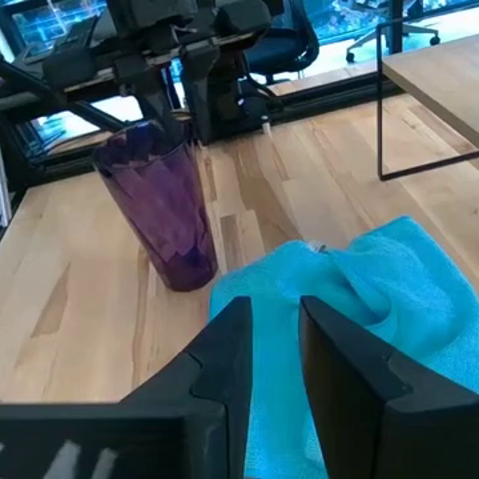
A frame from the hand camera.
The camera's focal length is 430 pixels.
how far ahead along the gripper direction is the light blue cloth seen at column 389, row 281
8 in
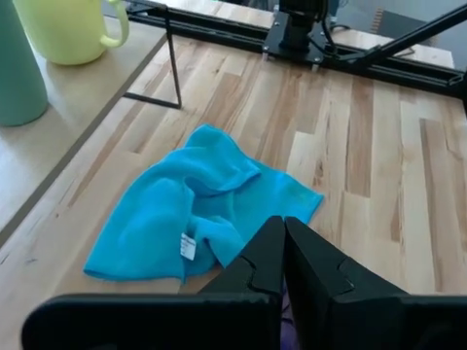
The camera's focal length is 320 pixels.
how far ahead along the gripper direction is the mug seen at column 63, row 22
10 in
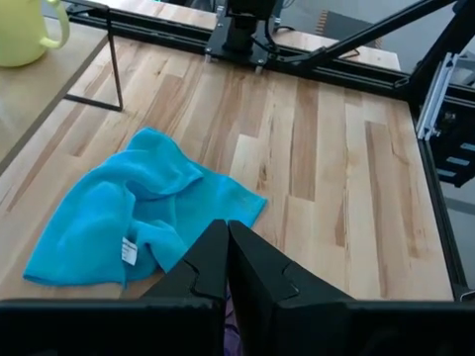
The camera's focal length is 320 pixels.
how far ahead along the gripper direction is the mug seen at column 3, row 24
10 in
